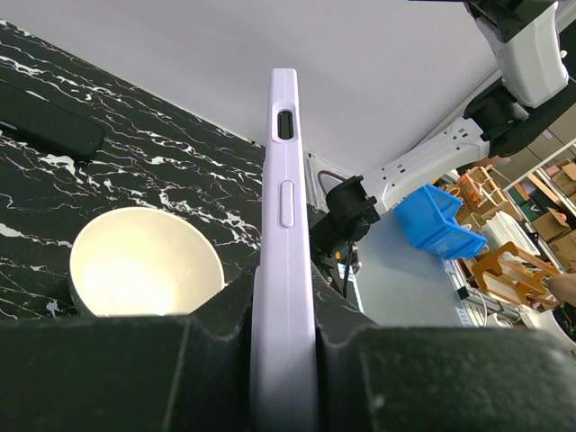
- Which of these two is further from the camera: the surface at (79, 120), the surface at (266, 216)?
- the surface at (79, 120)
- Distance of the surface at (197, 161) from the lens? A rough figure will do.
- 0.62 m
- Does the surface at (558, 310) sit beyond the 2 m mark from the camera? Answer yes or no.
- no
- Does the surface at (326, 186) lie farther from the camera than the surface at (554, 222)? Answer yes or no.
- no
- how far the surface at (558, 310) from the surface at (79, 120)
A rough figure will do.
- 1.20 m
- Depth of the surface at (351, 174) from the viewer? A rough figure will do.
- 0.96 m
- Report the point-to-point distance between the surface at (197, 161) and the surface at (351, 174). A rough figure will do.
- 0.47 m
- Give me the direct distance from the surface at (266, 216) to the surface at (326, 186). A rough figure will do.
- 0.75 m
